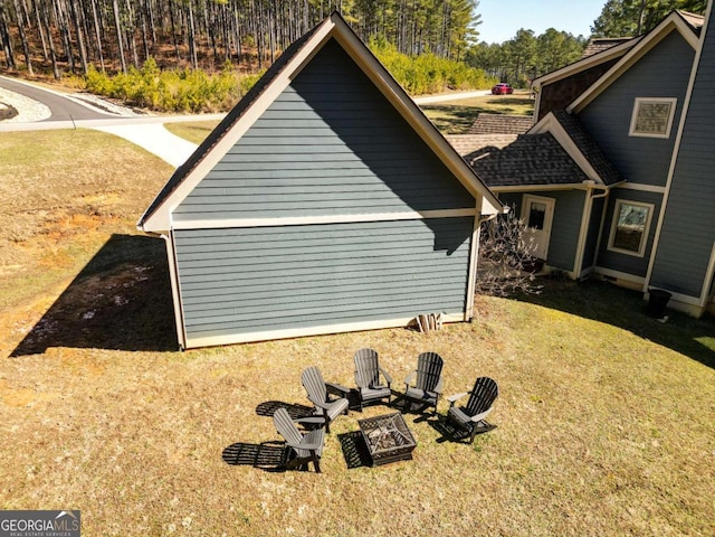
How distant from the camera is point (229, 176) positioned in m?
10.1

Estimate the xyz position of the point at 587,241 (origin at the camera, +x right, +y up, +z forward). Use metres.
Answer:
(8.40, 1.00, 15.95)

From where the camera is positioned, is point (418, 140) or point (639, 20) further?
point (639, 20)

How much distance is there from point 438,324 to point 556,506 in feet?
19.3

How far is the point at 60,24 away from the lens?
54812mm

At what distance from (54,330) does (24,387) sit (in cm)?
283

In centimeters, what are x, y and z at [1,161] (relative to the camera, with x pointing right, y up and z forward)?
(-1699, 510, 2083)

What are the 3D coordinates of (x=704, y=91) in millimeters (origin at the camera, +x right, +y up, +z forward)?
(10271, 5243, 12914)

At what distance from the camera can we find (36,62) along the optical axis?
62.8 meters

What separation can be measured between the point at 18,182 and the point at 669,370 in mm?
25366

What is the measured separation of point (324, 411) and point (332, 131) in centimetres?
638

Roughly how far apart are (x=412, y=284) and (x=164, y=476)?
24.5 ft

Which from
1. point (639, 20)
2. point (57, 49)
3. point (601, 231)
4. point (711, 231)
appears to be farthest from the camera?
point (57, 49)

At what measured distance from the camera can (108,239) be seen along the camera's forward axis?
18297mm

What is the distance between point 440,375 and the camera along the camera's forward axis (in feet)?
31.7

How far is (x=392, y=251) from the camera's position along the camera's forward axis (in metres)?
11.8

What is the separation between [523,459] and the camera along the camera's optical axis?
8273 mm

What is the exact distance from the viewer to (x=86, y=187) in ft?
66.3

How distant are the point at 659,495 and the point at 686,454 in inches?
58.9

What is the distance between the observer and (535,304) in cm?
1448

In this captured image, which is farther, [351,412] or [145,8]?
[145,8]

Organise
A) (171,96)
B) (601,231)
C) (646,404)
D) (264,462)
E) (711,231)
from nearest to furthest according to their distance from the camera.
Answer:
(264,462), (646,404), (711,231), (601,231), (171,96)

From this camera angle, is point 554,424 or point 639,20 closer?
point 554,424
